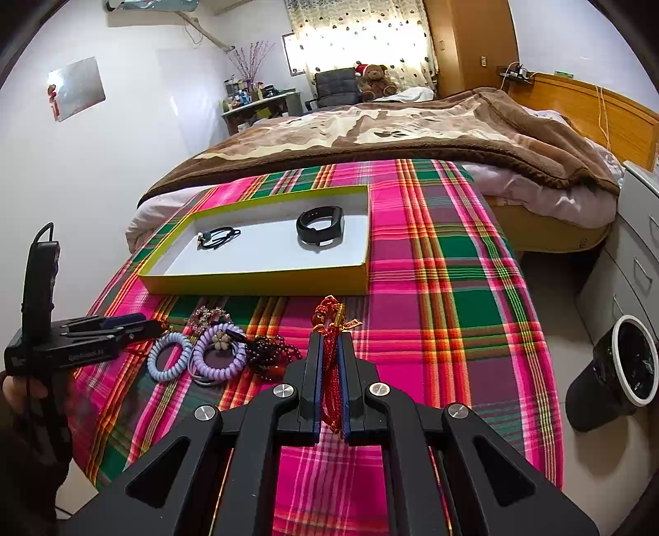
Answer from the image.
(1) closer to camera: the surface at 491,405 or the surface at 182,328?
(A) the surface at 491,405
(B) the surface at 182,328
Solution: A
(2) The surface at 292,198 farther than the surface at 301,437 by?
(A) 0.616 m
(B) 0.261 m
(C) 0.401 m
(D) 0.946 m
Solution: B
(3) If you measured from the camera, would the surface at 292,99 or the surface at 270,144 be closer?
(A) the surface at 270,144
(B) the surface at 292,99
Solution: A
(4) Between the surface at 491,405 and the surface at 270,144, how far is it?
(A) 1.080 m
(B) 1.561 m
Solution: A
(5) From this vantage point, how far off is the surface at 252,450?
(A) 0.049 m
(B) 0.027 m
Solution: A
